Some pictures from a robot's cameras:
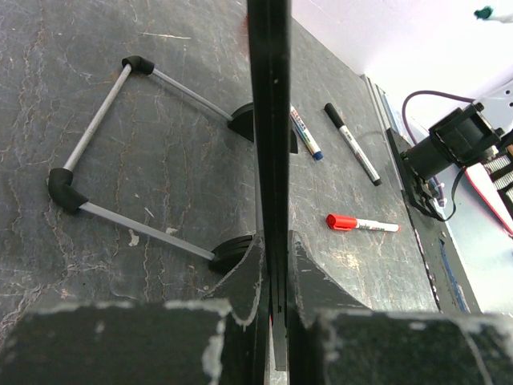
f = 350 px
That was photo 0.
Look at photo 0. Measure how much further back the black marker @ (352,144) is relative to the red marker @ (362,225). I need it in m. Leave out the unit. 0.114
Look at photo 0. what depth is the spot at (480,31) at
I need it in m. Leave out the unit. 0.716
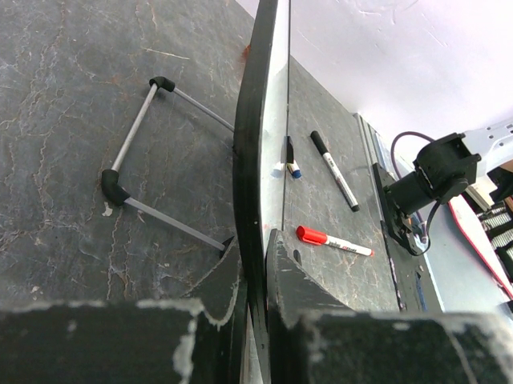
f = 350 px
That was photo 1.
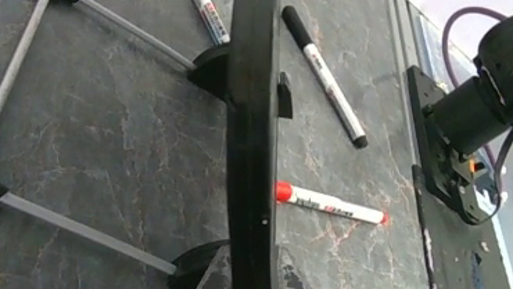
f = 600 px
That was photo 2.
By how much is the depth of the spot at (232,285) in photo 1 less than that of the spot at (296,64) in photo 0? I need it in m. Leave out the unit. 0.455
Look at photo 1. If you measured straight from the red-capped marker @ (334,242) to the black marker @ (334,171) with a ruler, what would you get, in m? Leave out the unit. 0.153
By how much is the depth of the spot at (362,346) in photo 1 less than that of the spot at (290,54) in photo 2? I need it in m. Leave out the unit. 0.461
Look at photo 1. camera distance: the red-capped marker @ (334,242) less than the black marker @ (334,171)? yes
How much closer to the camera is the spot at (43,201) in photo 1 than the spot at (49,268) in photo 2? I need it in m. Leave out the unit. 0.036
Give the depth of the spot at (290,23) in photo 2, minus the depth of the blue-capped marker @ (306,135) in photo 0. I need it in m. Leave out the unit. 0.117
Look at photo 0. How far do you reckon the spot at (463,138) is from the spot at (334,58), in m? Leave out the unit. 0.323
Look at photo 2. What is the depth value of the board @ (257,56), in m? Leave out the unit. 0.091
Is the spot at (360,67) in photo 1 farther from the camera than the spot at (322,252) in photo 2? yes
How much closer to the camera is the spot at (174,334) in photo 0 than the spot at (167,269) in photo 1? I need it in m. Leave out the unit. 0.199
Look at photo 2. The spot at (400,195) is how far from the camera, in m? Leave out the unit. 0.482
